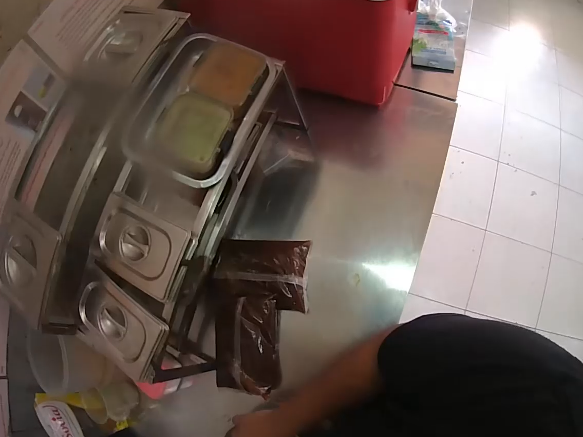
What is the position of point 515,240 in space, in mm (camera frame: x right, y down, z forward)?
(1048, 110, 1220)

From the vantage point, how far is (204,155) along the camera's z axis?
439 millimetres

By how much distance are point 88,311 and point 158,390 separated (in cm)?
24.9

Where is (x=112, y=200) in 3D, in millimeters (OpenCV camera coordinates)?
(-296, -28, 457)

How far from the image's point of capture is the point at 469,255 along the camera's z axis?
4.208 feet

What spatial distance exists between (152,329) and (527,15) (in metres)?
3.079

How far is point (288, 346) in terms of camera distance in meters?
1.217

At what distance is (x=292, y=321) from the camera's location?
121.6 centimetres

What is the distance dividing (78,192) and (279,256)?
0.386 m

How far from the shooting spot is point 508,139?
1405 mm

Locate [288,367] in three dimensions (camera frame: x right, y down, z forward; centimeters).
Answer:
(-3.4, 63.5, 125.5)

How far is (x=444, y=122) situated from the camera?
63.3 cm

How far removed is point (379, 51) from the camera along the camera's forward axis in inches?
20.97

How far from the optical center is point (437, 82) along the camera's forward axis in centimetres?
67.0

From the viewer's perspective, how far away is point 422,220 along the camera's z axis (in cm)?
58.6
